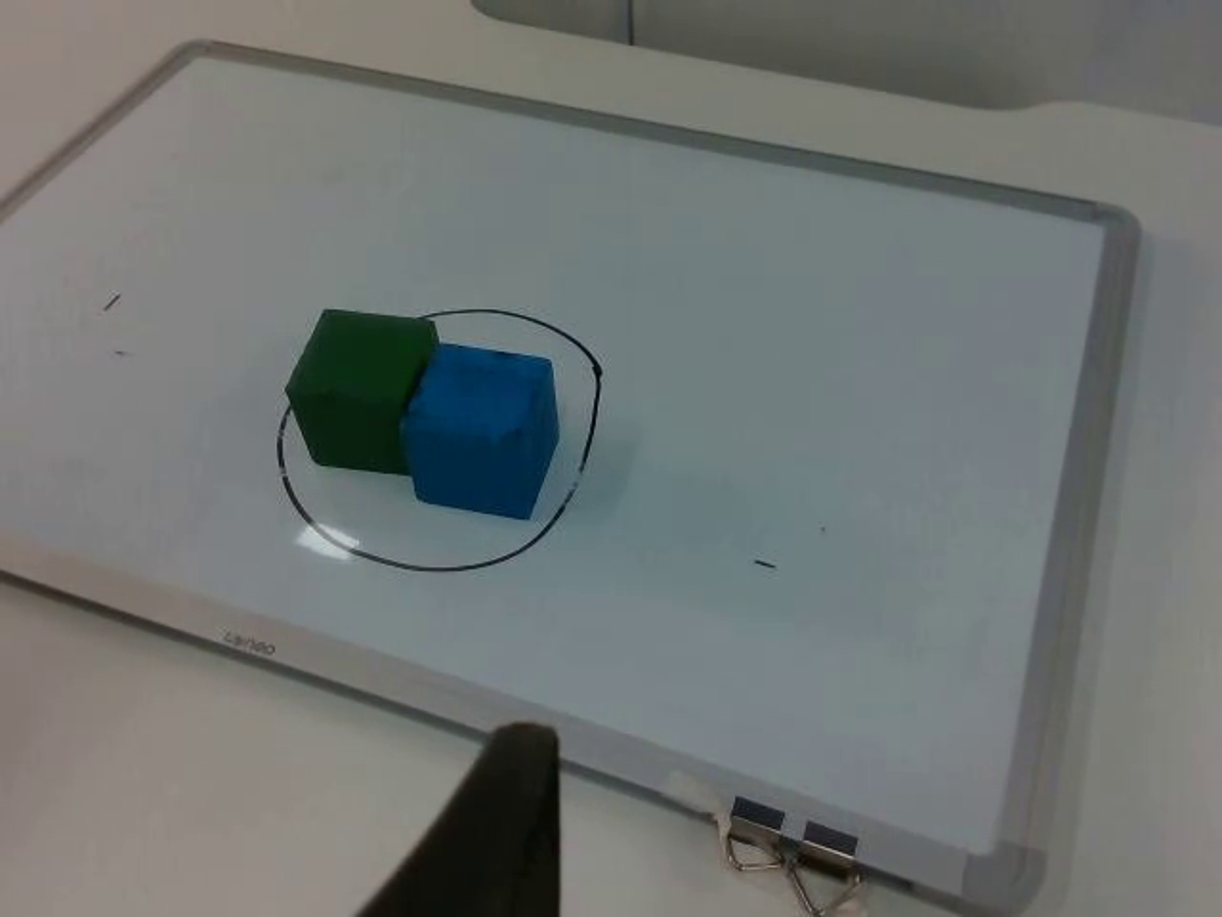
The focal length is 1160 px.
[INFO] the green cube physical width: 5.2cm
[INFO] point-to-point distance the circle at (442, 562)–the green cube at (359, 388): 7.8cm
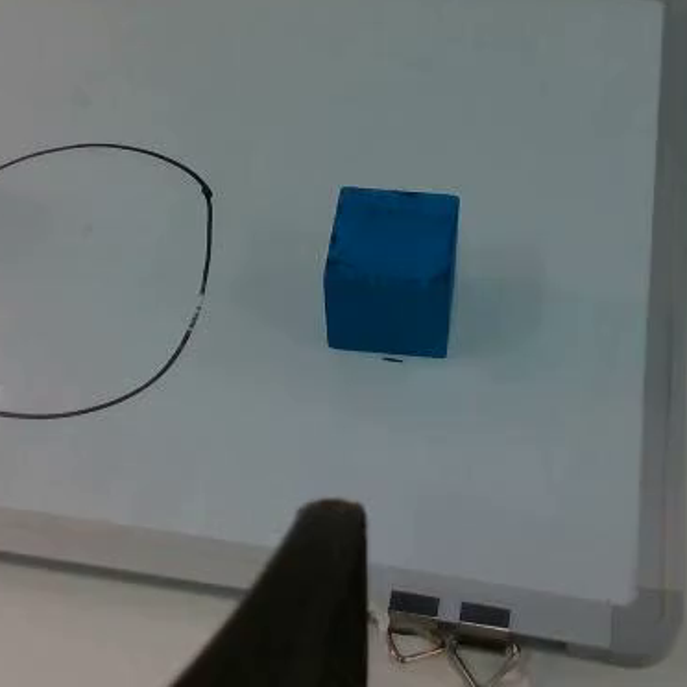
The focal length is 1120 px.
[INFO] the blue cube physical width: 4.9cm
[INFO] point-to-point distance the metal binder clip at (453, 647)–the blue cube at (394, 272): 13.8cm
